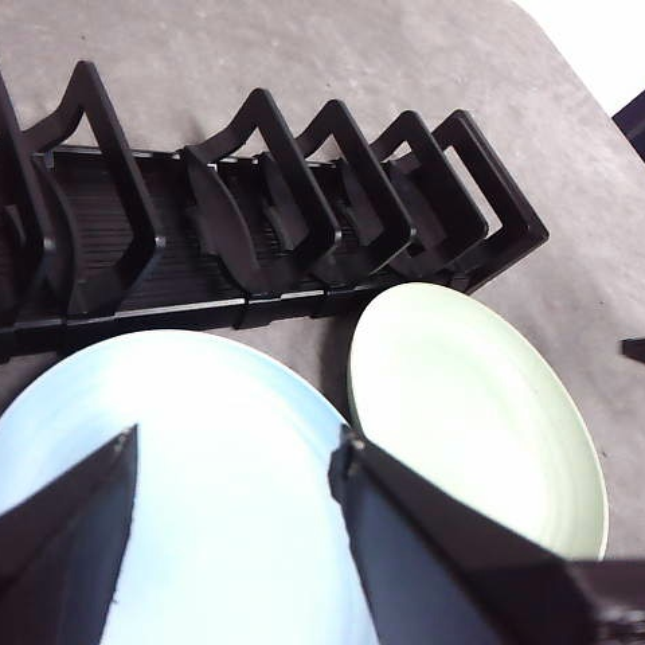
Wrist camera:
Follow the gripper's pointing line: does it get within 3 centimetres of the blue plate @ (190, 391)?
=> No
Straight-line distance, gripper fingertips to the rack @ (135, 242), in centimeters? Tell me briefly.
=> I'd put it at 15.6 centimetres.
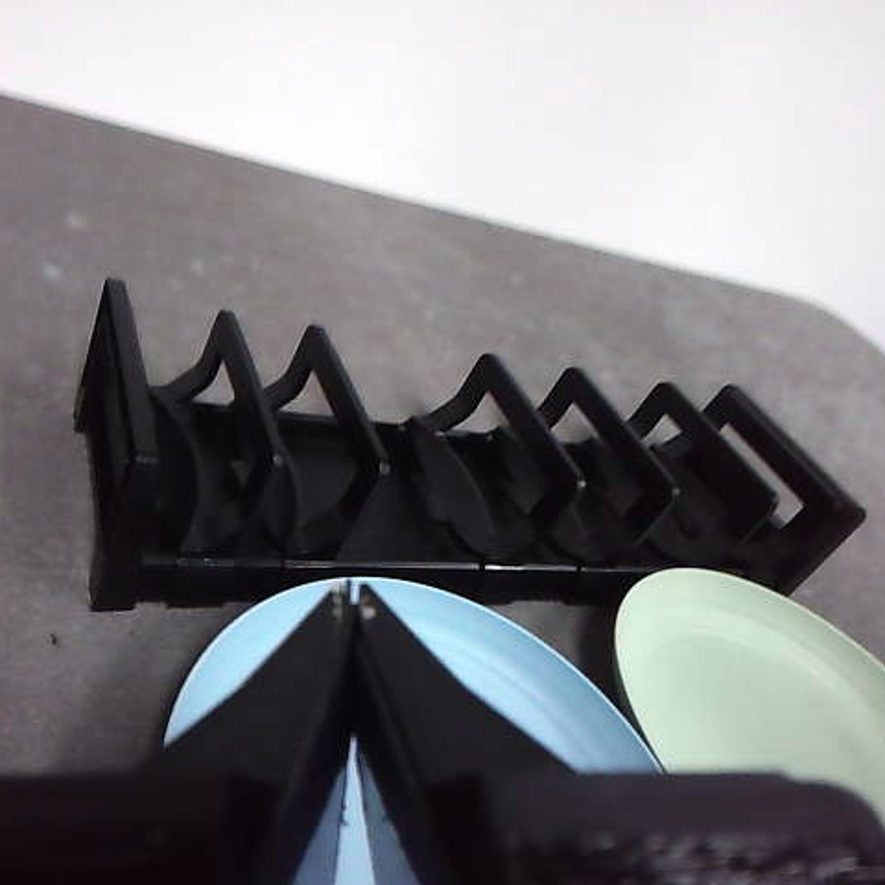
Follow the gripper's pointing line: does it get within 5 centimetres of the rack @ (448, 483)?
=> No
Straight-line distance, gripper fingertips to the blue plate @ (485, 673), in centimeters? Tell me briefly.
=> I'd put it at 25.6 centimetres.
